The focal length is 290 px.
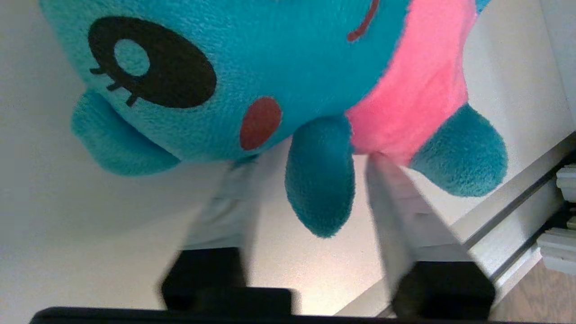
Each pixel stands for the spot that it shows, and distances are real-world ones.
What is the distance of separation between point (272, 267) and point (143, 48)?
121 mm

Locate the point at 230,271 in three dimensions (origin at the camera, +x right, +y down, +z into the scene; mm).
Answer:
(-16, 28, 78)

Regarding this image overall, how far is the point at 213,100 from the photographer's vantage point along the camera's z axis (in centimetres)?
8.1

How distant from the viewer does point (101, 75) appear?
0.251 feet

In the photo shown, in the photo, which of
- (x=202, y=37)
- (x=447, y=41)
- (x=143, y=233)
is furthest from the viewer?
(x=143, y=233)

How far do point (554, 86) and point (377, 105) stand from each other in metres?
0.258

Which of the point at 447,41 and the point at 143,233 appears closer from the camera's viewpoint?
the point at 447,41

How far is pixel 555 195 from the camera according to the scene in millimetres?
262

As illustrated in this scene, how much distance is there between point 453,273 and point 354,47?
0.068 meters

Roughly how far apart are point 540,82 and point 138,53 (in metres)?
0.310

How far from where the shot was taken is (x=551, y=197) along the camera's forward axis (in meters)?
0.259

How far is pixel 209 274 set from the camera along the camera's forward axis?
0.256ft

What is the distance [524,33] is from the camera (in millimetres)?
239

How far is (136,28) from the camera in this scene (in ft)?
0.222

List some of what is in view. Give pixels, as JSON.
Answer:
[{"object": "blue plush toy", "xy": [270, 59]}]

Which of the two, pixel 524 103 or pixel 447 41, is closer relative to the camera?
pixel 447 41

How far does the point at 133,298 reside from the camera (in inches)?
5.03

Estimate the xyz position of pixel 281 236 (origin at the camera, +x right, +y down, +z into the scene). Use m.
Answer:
(-0.004, 0.038, 0.157)
